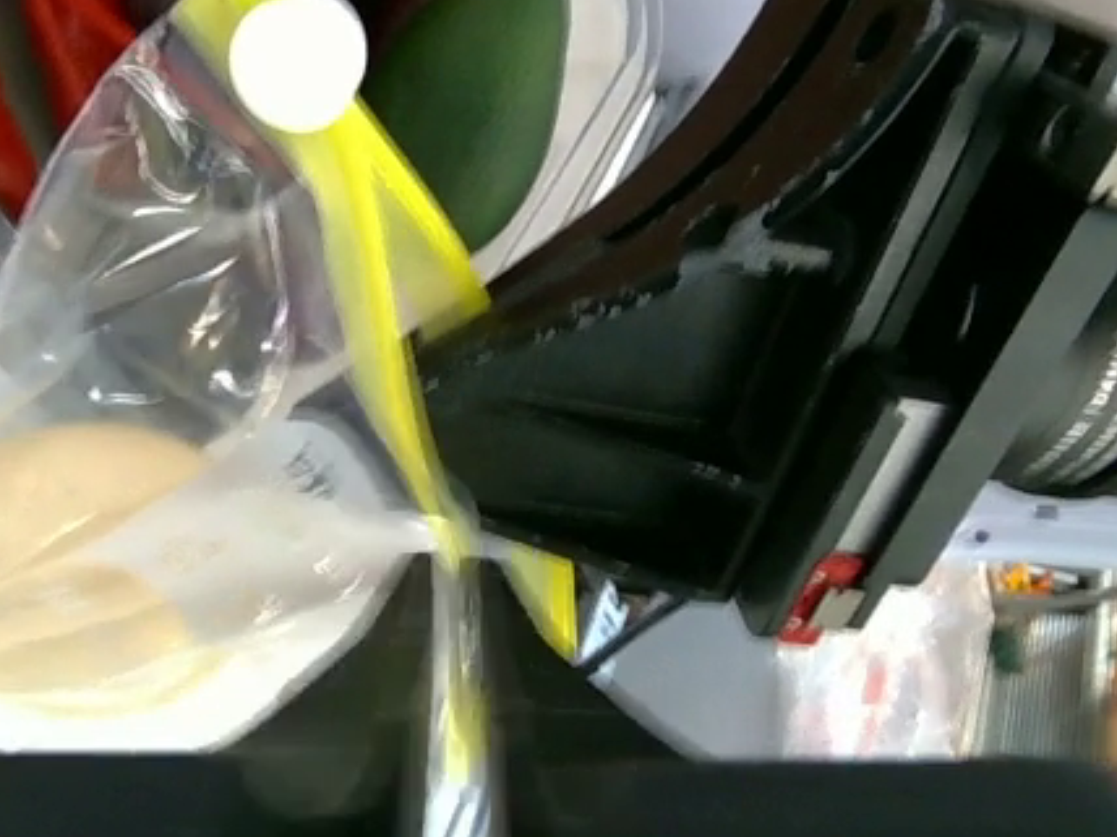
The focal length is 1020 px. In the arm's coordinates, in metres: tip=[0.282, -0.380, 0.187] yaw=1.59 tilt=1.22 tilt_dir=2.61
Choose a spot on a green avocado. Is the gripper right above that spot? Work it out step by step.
Green avocado: at (465, 84)
Going straight down, the gripper lands at: (316, 570)
Error right in the image: about 0.104 m
Error up in the image: about 0.129 m
Image right, in the arm's axes = (cos(yaw), sin(yaw)) = (cos(1.59), sin(1.59)) = (-0.019, 1.000)
Image up, in the arm's axes = (-sin(yaw), cos(yaw)) = (-1.000, -0.019)
Move = error right * image right + error up * image up = 0.104 * (-0.019, 1.000) + 0.129 * (-1.000, -0.019) = (-0.131, 0.102) m
Goal = tip + move = (0.282, -0.380) + (-0.131, 0.102) = (0.151, -0.278) m
Length of the move = sqrt((-0.131)^2 + 0.102^2) = 0.166 m
Lined up (within 0.02 m)? 0.166 >= 0.02, so no
